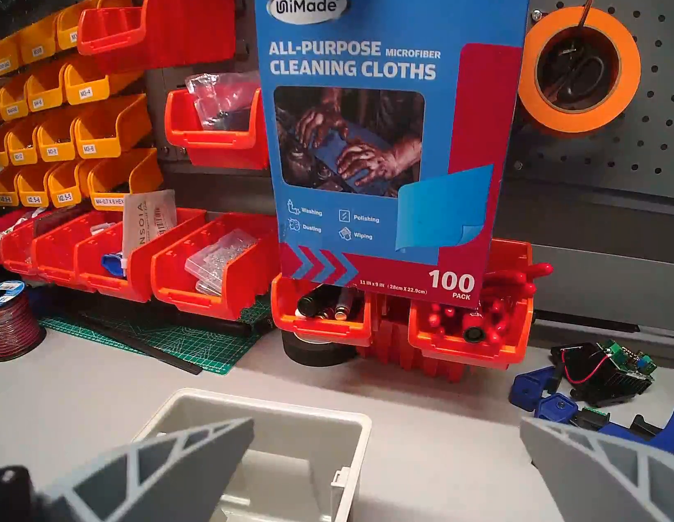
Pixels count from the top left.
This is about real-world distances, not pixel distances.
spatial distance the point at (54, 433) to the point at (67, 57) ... 51.3 centimetres
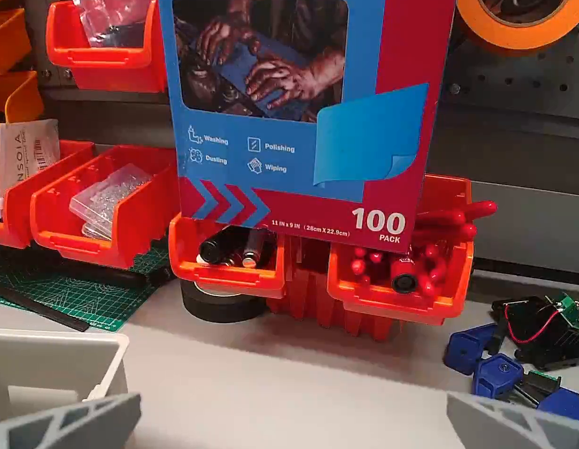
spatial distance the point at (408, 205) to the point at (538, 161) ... 22.3 centimetres
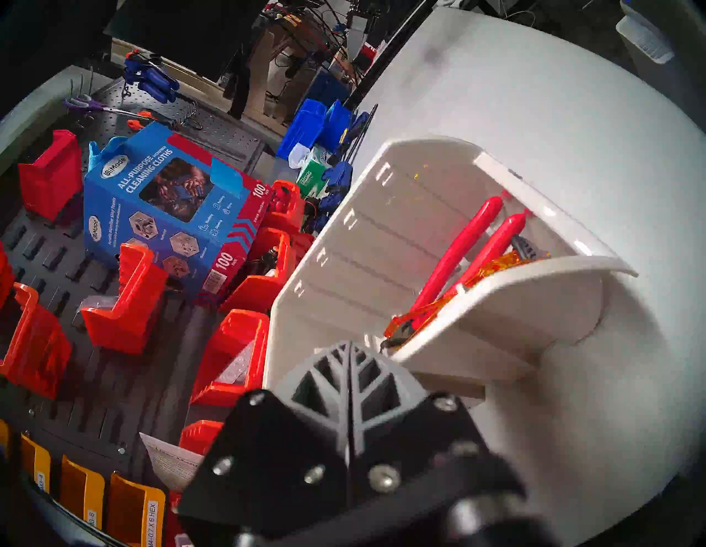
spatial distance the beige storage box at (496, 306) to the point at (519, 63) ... 35.7 centimetres
